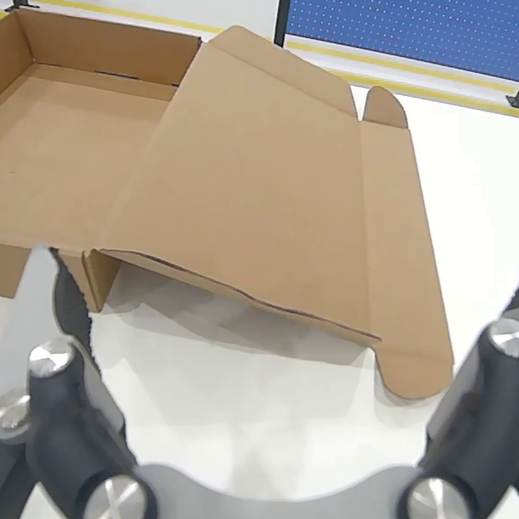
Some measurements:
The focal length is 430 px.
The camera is 28.0 cm above the table.
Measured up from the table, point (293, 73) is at 4.0 cm.
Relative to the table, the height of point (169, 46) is 5.1 cm.
